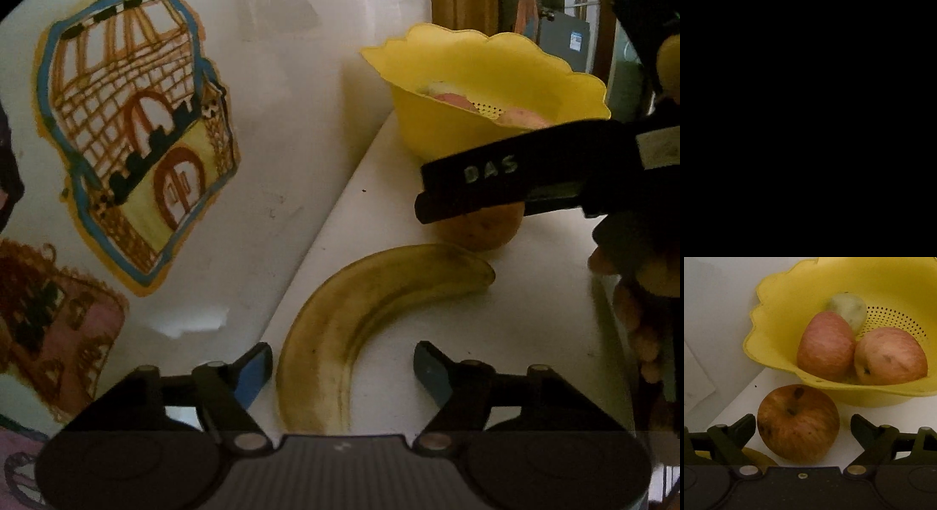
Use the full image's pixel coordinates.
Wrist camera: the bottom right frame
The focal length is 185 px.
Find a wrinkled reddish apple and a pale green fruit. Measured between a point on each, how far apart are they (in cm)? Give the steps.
Wrinkled reddish apple: pixel (798, 425), depth: about 11.8 cm
Pale green fruit: pixel (847, 308), depth: about 19.4 cm
Gap in the image plane: about 11.8 cm
Depth gap = 19.4 - 11.8 = 7.6 cm
Total distance = sqrt(gap in the image plane^2 + depth gap^2) = sqrt(11.8^2 + 7.6^2) = 14.0 cm
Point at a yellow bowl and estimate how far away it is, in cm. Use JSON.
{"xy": [899, 277], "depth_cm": 17.2}
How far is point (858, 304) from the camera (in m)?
0.201
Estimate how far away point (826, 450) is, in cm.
12.4
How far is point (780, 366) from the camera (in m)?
0.110
